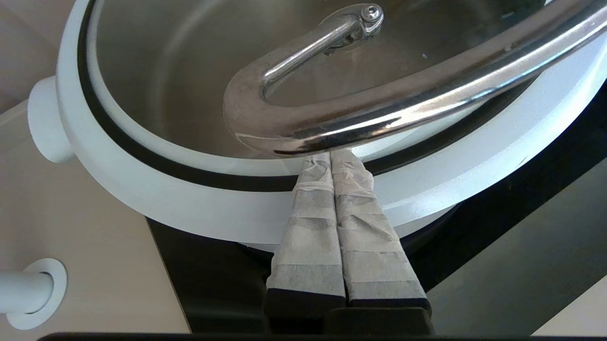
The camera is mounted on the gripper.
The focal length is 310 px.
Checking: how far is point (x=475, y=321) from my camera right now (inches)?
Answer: 7.8 in
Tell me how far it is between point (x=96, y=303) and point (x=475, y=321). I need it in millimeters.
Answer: 286 mm
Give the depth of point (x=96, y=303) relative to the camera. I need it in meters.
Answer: 0.247 m
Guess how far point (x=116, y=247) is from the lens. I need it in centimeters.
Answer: 26.5 cm
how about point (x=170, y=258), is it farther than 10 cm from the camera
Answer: Yep
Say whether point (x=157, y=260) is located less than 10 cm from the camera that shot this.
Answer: Nope
